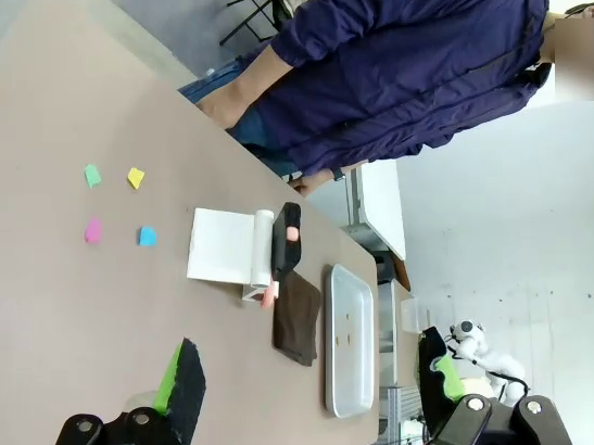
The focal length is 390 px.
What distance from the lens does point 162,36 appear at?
185.5cm

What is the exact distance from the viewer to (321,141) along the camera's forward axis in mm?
825

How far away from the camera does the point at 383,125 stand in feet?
2.53

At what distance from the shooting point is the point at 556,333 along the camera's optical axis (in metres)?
3.10

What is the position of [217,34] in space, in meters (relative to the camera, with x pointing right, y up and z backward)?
(-0.510, 1.237, -2.351)

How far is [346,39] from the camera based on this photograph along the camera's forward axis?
0.66 meters

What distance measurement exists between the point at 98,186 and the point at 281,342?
42.0 cm

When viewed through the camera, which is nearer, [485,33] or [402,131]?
[485,33]

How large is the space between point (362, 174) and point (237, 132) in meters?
0.64

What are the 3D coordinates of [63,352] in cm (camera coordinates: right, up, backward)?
(-22.6, -12.8, -32.3)

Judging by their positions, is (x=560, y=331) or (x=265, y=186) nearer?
(x=265, y=186)

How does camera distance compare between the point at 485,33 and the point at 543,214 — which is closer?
the point at 485,33

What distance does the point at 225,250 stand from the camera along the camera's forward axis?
1.735ft

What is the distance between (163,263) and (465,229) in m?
4.03

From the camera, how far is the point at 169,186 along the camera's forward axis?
19.95 inches

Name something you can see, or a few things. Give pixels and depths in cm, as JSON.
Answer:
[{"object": "scraps", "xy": [136, 178], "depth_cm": 45.2}]

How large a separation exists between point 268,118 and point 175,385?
0.76m

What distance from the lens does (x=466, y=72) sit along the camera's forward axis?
69.3cm
